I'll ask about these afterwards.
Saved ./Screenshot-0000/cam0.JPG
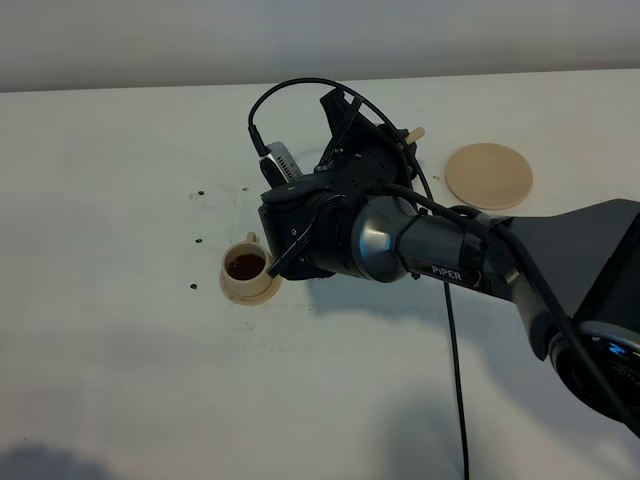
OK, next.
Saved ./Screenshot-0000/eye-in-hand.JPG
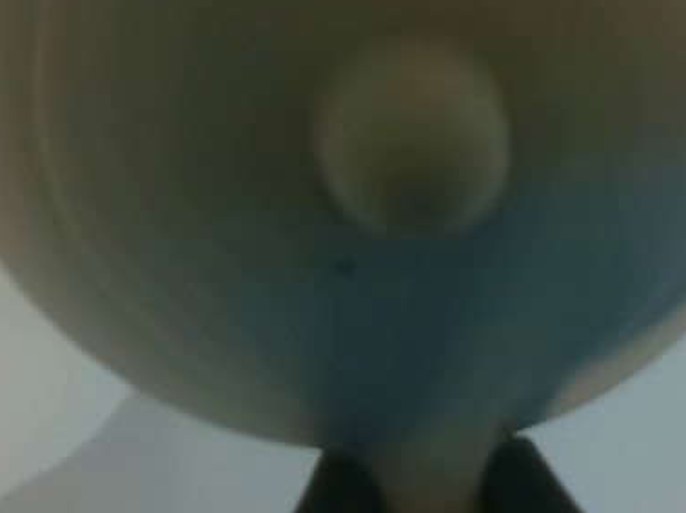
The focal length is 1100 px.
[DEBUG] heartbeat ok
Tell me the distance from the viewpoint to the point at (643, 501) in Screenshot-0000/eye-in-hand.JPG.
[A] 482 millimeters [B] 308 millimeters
A
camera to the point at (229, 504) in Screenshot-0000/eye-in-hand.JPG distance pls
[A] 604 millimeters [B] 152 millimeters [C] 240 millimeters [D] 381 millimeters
A
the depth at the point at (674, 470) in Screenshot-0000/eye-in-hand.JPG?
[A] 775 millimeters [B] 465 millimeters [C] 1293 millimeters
B
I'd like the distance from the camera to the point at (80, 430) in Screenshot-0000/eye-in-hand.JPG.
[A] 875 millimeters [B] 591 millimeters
B
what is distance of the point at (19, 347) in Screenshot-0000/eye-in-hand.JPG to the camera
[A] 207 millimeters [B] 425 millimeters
B
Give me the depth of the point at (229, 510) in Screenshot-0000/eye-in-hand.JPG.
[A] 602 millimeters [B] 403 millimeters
A
